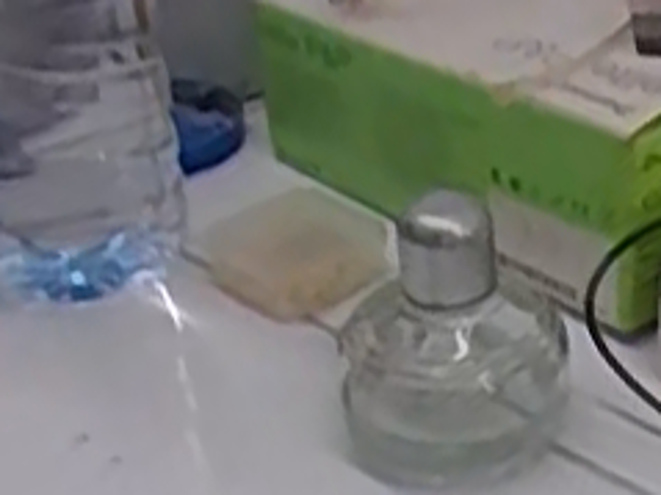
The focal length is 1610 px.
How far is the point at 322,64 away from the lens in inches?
26.34

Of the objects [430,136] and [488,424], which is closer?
[488,424]

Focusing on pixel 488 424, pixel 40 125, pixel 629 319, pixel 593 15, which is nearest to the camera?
pixel 488 424

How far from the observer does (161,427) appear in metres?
0.66

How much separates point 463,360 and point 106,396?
19.7 centimetres

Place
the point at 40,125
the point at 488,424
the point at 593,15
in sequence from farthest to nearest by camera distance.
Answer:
the point at 593,15 → the point at 40,125 → the point at 488,424

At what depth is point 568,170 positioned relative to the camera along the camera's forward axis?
56.5 cm

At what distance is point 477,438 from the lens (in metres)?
0.50

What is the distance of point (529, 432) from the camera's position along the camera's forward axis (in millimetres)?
519

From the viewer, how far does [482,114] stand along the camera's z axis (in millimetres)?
569

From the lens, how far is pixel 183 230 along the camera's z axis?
2.171 ft

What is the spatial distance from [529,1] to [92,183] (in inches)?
7.83

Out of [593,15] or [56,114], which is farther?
[593,15]

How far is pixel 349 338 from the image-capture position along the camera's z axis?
0.53 metres

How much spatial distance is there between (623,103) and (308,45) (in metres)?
0.16

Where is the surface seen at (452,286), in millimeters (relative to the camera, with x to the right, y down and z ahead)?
(38, 12, 506)

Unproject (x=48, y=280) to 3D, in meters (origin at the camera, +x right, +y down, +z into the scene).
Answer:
(-0.111, 0.014, 0.651)

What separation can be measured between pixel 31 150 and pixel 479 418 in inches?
8.70

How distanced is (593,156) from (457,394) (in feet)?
0.39

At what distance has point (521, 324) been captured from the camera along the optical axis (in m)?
0.50

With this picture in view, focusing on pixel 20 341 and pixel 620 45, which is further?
pixel 20 341

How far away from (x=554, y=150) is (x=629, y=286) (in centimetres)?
5.4

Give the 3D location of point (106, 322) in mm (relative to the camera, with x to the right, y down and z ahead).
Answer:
(-87, 29, 635)
